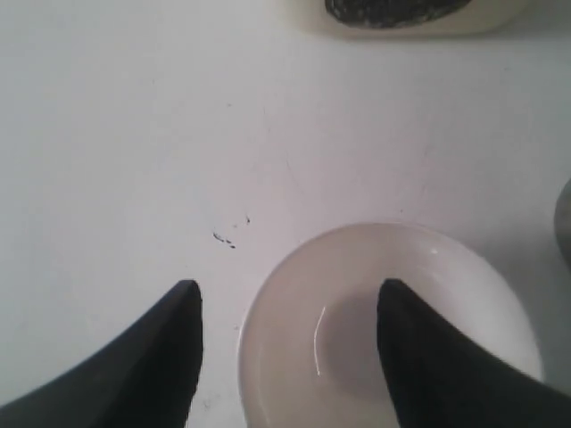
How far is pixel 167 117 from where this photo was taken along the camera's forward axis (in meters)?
0.251

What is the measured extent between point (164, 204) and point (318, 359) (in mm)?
113

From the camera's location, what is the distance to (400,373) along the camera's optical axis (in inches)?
3.93

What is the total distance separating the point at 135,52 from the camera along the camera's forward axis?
262 millimetres

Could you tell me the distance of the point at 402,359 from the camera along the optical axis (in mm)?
98

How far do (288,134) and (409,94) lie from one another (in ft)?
0.229

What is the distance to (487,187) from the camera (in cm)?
22.9

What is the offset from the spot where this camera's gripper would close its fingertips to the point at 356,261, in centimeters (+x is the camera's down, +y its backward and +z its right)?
(0.3, -10.5, 3.5)

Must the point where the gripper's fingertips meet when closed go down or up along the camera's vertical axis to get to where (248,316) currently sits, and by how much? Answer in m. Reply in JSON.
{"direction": "down", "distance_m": 0.030}

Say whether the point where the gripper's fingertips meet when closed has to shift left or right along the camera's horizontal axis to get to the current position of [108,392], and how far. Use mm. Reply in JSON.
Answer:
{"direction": "left", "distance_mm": 28}

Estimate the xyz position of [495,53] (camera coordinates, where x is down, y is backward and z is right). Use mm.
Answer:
(-78, -246, 117)

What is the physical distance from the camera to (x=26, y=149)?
25.2 centimetres

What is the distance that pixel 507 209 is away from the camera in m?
0.226

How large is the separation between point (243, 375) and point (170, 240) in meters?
0.078

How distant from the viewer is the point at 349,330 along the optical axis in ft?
0.714

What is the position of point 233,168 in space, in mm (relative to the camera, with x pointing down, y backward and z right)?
(-14, -241, -28)

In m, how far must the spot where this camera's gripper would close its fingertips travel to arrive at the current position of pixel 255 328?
0.109

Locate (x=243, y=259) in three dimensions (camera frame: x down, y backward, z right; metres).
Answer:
(0.034, -0.229, -0.021)

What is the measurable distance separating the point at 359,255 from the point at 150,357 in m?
0.159

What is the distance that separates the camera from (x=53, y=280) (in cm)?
23.4

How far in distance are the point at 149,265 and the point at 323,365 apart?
103mm

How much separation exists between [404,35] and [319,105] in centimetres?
6.4

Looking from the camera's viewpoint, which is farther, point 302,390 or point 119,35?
point 119,35
